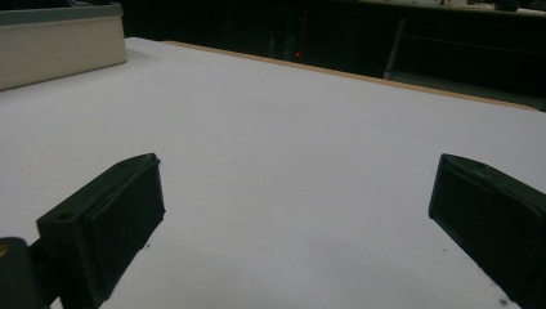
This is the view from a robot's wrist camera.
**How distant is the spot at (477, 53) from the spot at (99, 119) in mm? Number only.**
1729

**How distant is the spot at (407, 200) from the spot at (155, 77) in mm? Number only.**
376

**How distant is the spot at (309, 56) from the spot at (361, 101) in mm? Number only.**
1671

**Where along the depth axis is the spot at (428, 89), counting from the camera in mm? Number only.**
467

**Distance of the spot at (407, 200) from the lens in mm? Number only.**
213

